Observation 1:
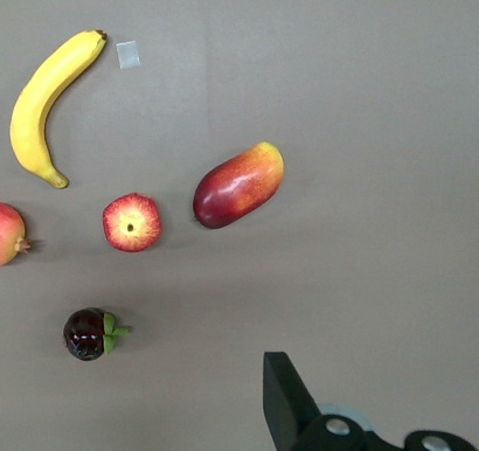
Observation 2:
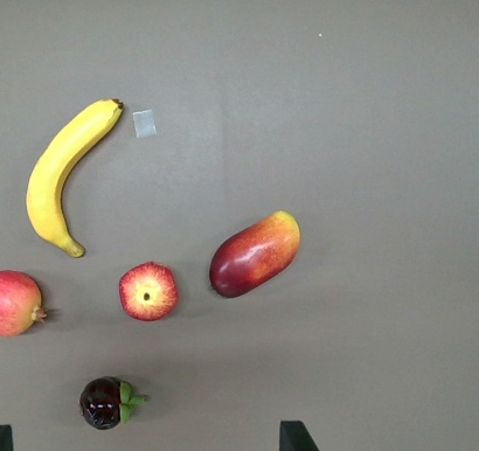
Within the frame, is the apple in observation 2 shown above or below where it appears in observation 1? below
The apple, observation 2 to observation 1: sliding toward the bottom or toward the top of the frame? toward the top
